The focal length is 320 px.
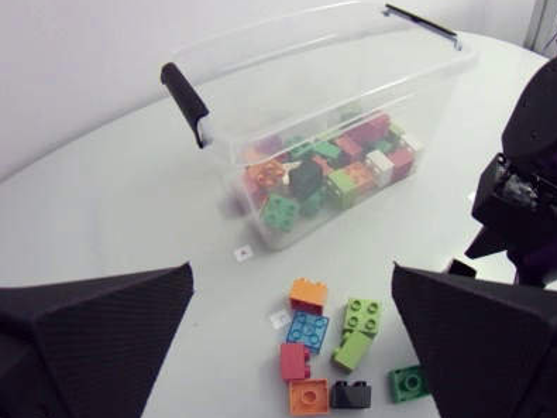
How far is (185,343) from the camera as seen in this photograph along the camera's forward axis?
28.7 centimetres

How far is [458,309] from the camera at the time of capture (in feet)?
0.21

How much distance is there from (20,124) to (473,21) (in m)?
1.27

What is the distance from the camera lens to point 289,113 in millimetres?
397

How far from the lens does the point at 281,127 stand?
0.19 meters

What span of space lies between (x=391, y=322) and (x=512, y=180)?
181mm

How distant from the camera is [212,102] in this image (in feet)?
1.10

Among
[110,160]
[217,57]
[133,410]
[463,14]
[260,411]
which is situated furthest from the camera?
[463,14]

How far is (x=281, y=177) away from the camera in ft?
0.80

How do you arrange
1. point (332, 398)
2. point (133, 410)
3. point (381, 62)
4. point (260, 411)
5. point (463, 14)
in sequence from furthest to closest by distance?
point (463, 14) > point (381, 62) > point (260, 411) > point (332, 398) > point (133, 410)

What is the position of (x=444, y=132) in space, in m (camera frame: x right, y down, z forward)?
(0.256, -0.116, 0.435)

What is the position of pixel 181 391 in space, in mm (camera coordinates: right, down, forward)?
(-93, 173, 257)

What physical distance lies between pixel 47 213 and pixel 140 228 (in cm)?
19.3

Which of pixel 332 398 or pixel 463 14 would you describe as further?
pixel 463 14

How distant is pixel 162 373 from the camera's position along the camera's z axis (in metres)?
0.27

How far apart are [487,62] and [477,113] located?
0.25m

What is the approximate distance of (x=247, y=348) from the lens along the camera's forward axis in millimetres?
282

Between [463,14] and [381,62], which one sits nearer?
[381,62]

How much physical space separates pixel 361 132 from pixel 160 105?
430mm

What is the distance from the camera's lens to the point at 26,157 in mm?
485

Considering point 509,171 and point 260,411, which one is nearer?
point 509,171

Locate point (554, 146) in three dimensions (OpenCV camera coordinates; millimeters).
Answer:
(114, -24, 93)

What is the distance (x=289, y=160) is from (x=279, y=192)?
3.6 cm
